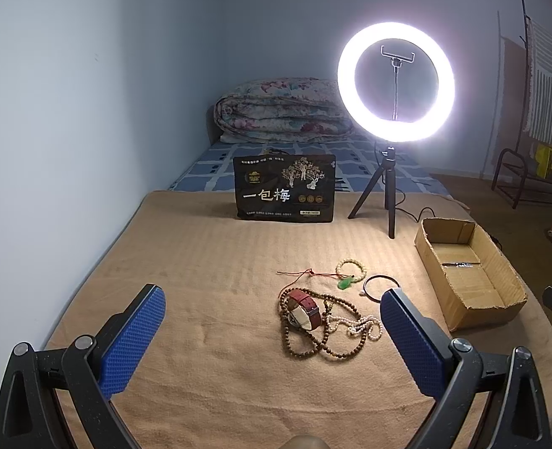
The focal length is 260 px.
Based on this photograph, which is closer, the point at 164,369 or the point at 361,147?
the point at 164,369

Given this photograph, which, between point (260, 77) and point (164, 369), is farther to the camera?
point (260, 77)

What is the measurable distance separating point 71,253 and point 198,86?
3.138ft

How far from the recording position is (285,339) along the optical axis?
1.163 ft

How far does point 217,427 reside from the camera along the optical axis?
23.8 centimetres

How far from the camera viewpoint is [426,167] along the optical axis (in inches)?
72.02

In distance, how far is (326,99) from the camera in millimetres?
1138

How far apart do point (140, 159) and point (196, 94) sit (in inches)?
21.46

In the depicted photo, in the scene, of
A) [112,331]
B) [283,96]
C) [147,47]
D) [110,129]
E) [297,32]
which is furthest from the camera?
[297,32]

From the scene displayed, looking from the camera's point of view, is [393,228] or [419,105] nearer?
[419,105]

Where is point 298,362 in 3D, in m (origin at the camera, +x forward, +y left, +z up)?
(0.321, -0.032, -0.191)

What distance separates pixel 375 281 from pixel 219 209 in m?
0.43

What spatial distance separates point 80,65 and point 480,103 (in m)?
2.46

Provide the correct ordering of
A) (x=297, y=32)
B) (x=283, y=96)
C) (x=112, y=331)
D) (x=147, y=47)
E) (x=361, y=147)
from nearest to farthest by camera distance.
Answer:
(x=112, y=331), (x=147, y=47), (x=283, y=96), (x=361, y=147), (x=297, y=32)

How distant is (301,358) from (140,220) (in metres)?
0.54

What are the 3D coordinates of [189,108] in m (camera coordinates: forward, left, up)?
(0.978, 0.365, 0.489)

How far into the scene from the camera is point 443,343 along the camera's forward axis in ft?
0.22

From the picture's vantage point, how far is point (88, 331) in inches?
13.01

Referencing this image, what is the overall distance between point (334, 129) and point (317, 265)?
0.97 meters

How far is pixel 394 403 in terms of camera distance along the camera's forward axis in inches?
9.91

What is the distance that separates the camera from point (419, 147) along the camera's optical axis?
1.75m

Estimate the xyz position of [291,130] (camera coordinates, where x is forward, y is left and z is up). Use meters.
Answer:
(1.251, -0.079, 0.471)

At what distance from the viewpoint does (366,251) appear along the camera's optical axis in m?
0.53
